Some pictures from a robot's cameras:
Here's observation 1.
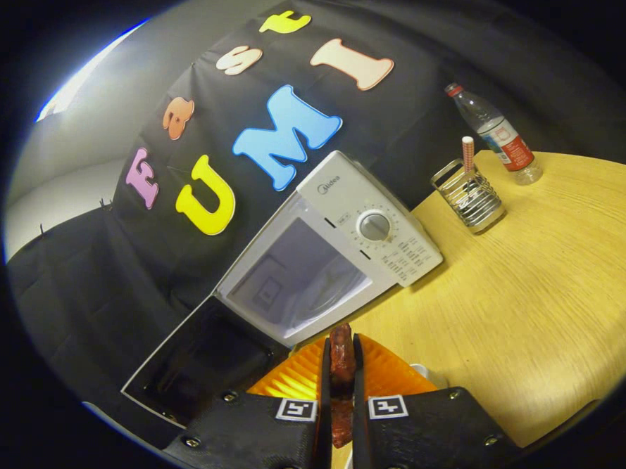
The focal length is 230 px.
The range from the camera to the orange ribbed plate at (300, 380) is 8.5 centimeters.
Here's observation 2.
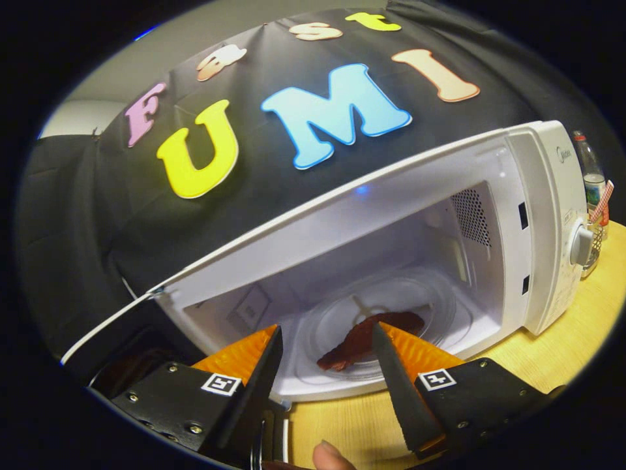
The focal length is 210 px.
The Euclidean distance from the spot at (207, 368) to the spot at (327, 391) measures 17.1 centimeters.
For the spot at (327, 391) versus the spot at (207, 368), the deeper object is the spot at (327, 391).
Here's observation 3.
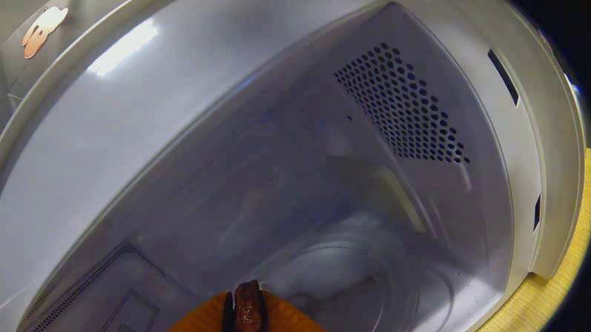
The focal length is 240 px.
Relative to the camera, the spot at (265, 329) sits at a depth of 7.8 centimeters.
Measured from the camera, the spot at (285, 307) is 10.0 centimeters away.
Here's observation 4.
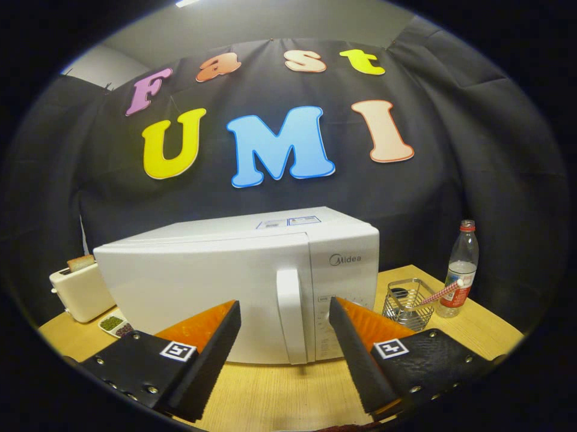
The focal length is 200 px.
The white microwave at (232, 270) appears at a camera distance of 17.6 centimeters.
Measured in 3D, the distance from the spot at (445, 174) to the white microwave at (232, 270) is 72.7 centimeters.
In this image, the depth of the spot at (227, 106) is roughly 61.5 centimeters.
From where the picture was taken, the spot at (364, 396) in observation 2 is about 16.9 centimeters away.
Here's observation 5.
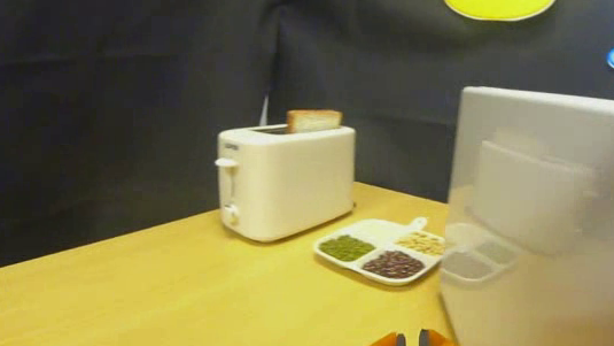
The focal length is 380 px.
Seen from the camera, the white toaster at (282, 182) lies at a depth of 50.3 centimeters.
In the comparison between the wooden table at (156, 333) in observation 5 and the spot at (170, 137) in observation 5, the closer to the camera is the wooden table at (156, 333) in observation 5.
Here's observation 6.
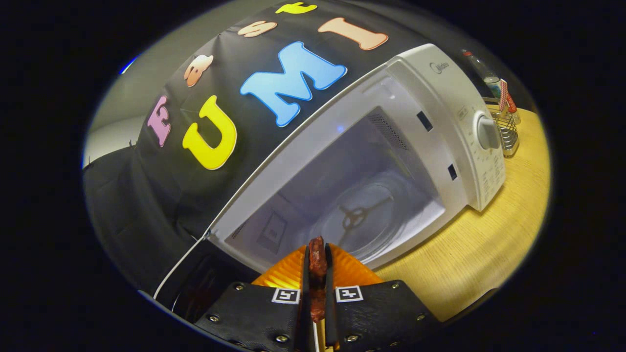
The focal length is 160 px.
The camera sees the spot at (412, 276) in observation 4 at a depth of 46.3 centimeters.
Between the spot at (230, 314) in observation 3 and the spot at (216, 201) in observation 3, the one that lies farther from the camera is the spot at (216, 201) in observation 3.
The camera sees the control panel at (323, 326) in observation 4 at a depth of 18.8 centimeters.
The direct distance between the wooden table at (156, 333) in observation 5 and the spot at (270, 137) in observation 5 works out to 30.7 centimeters.
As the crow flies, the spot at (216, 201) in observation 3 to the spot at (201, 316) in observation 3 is 17.8 centimeters.
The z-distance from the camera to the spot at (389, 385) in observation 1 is 7.5 centimeters.
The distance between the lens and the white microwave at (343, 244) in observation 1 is 31.6 centimeters.
